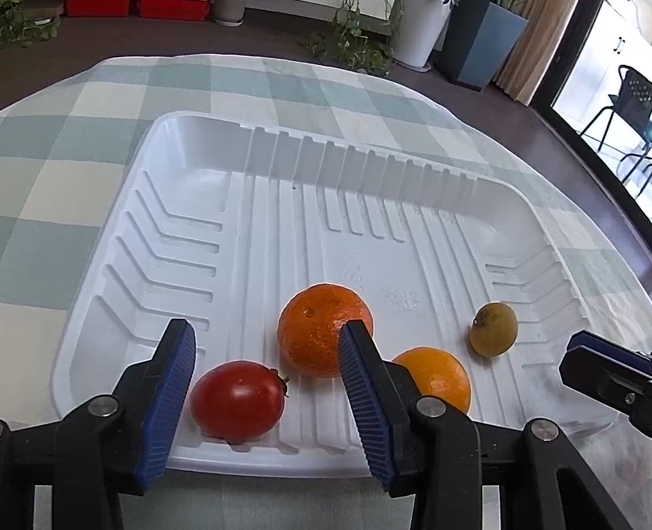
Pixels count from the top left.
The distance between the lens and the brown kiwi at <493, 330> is 20 centimetres.
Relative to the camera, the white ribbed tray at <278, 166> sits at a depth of 25 centimetres.
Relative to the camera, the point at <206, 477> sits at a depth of 13 centimetres.
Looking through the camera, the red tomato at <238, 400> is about 13 centimetres away.
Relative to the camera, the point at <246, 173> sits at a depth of 24 centimetres.
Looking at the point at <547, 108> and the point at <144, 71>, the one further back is the point at <547, 108>.
